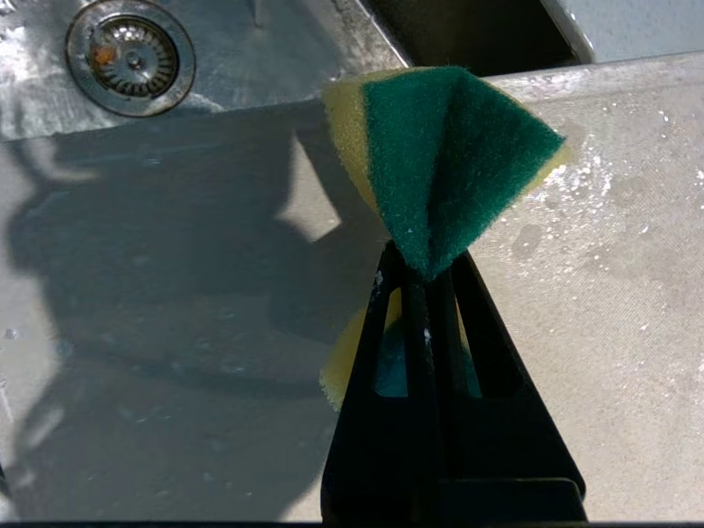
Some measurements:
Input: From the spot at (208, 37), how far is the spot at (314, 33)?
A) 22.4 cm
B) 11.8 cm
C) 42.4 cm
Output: B) 11.8 cm
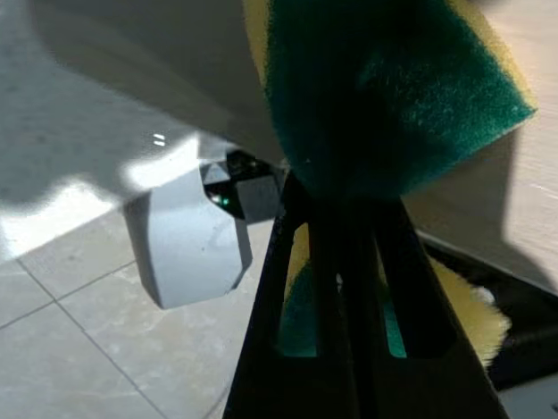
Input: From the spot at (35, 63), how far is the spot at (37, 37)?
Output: 0.9 cm
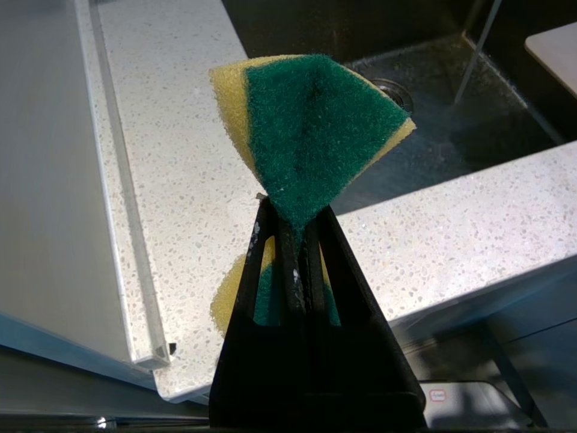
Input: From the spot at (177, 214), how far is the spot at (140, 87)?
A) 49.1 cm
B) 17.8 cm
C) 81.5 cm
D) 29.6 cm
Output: B) 17.8 cm
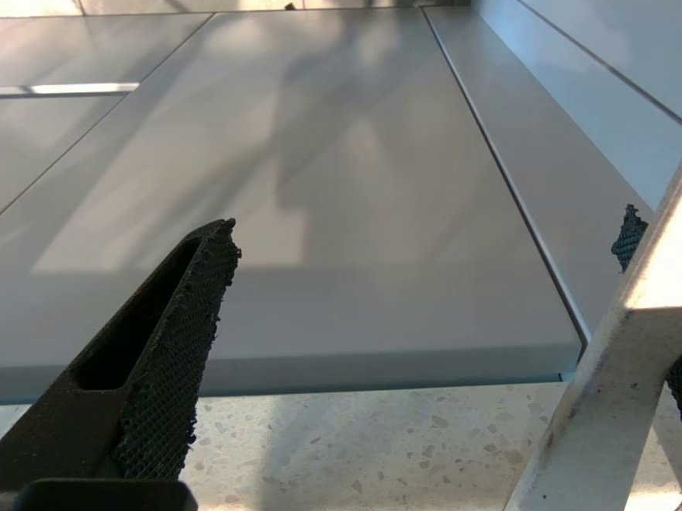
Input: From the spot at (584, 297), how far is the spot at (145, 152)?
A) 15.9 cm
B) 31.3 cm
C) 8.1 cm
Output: B) 31.3 cm
